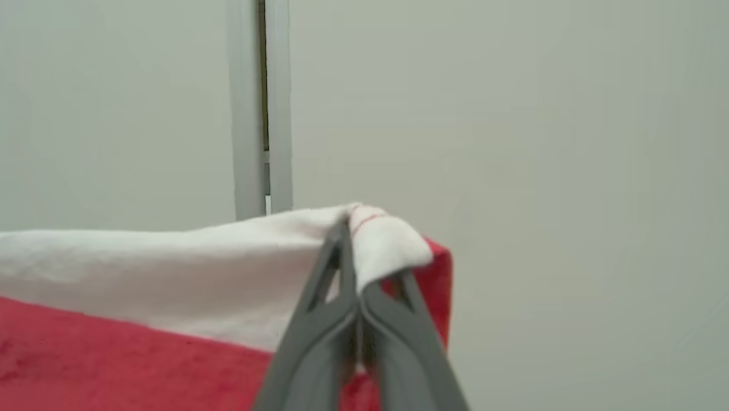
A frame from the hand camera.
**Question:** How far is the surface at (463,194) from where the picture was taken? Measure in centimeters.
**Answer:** 58.9 centimeters or so.

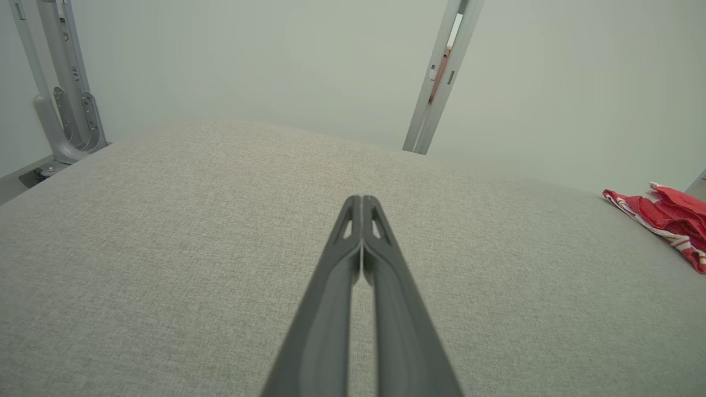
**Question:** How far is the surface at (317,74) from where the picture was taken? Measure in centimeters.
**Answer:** 75.2 centimeters or so.

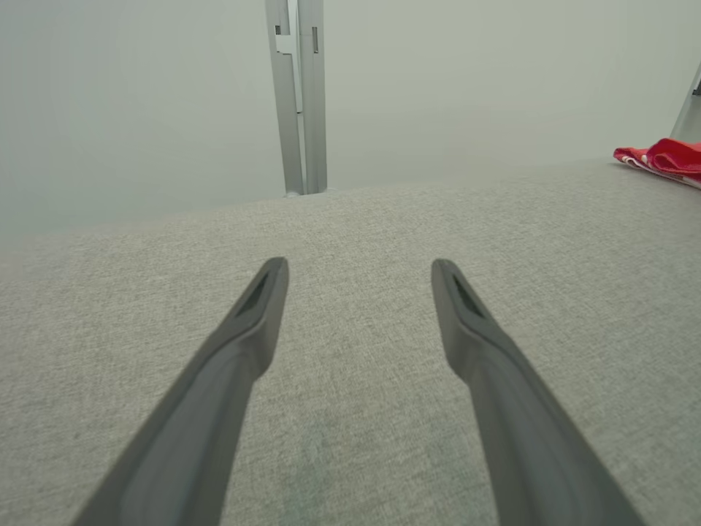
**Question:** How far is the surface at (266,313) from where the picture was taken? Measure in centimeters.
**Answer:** 8.3 centimeters or so.

